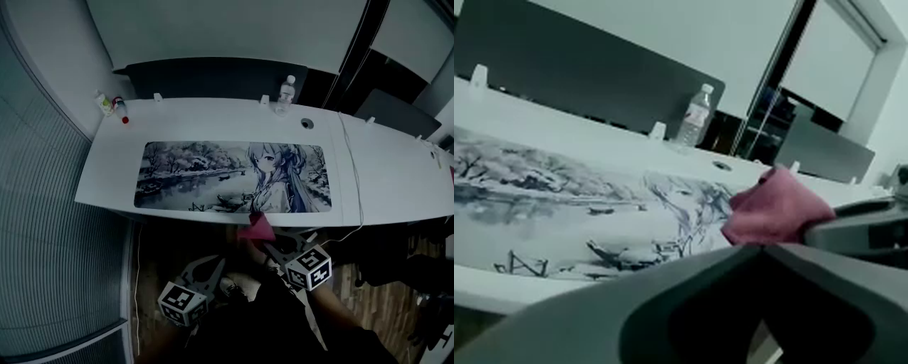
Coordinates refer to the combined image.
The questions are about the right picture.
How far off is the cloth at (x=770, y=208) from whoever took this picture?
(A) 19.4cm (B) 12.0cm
A
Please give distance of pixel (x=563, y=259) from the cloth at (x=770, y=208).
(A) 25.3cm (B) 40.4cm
A
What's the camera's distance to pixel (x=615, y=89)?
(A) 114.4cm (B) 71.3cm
B
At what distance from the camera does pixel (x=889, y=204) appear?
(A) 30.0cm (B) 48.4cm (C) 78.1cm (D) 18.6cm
D
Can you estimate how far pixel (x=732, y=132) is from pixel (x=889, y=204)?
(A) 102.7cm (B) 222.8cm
A
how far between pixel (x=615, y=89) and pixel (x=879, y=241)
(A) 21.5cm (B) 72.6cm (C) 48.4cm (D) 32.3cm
B
